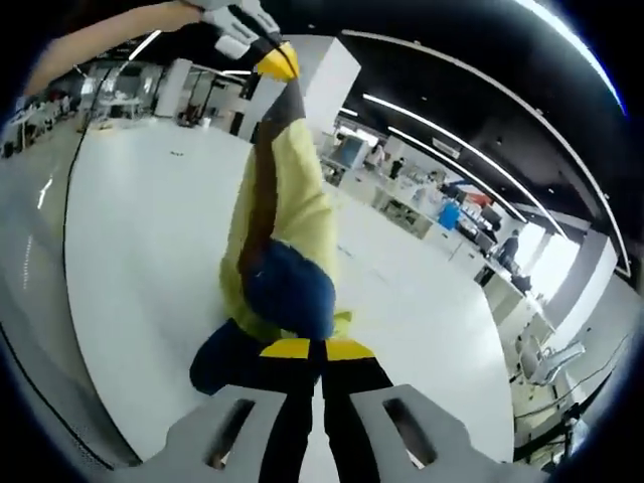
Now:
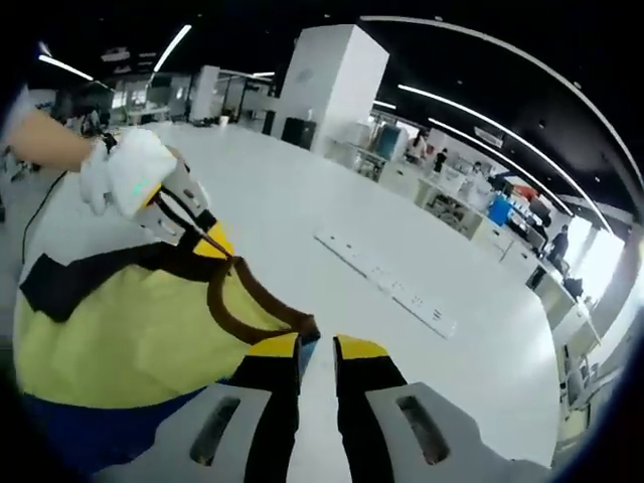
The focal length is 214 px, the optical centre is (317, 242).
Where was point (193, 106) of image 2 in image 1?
[161, 99]
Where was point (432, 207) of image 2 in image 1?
[385, 211]
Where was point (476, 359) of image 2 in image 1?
[426, 309]
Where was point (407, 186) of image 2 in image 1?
[364, 192]
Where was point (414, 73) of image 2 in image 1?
[381, 86]
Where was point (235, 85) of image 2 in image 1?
[203, 80]
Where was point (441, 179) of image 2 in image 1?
[396, 187]
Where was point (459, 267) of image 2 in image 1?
[410, 257]
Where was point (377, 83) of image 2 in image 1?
[346, 93]
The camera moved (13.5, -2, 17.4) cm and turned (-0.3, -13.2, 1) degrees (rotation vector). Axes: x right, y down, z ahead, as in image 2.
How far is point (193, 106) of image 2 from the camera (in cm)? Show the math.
In image 1: (161, 99)
Lens distortion: too large to triangulate
Depth ≈ 448.3 cm
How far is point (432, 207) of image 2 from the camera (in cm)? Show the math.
In image 1: (385, 211)
Lens distortion: too large to triangulate
Depth ≈ 390.6 cm
